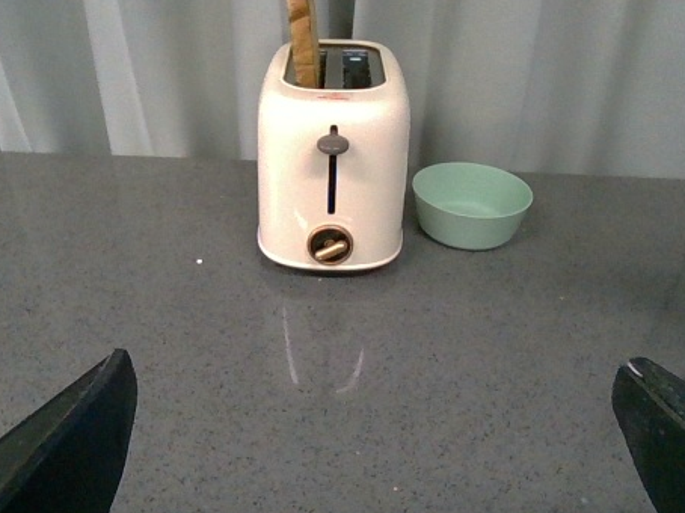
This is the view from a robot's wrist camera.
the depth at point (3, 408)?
The distance from the camera to point (3, 408) is 40.7 centimetres.
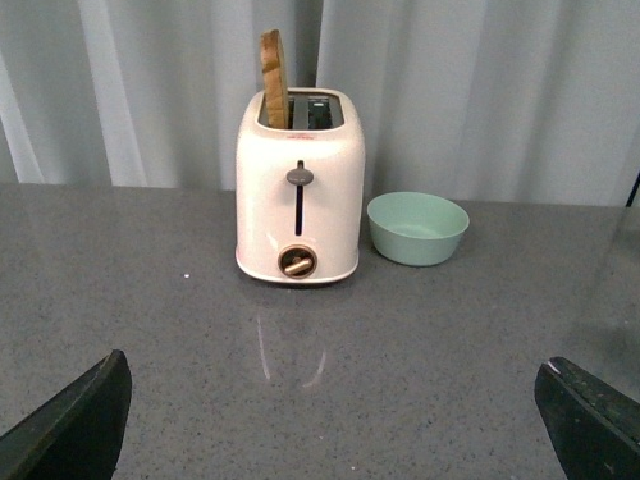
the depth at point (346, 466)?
The distance from the camera to point (346, 466) is 36.1 centimetres.
